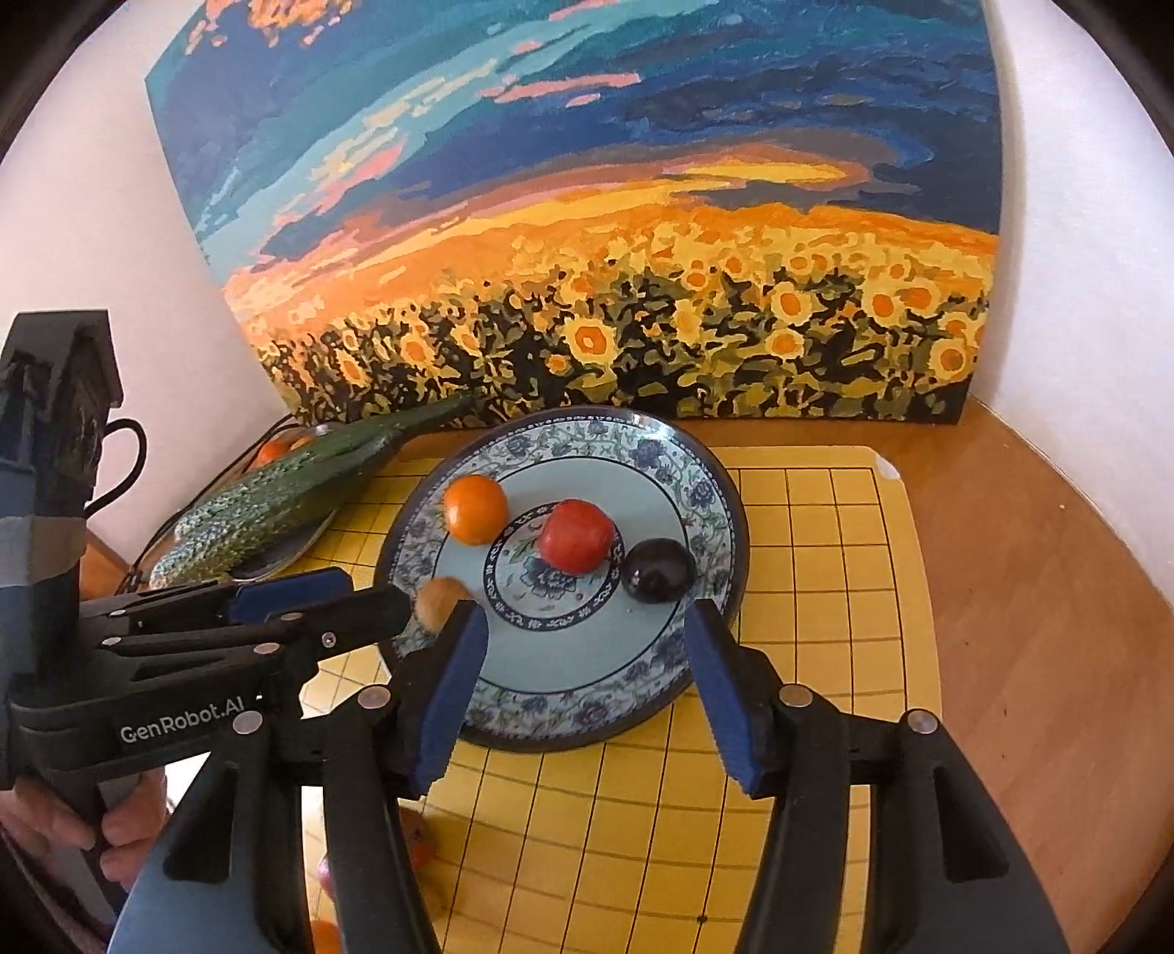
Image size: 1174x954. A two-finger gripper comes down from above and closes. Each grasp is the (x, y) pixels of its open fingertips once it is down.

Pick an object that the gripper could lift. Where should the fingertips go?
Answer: [[552, 600], [608, 508]]

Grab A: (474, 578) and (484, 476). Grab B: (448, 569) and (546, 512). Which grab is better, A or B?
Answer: A

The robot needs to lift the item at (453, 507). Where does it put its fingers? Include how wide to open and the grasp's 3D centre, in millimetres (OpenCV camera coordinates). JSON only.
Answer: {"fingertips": [[439, 552], [529, 492]], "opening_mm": 55, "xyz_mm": [-52, 15, 220]}

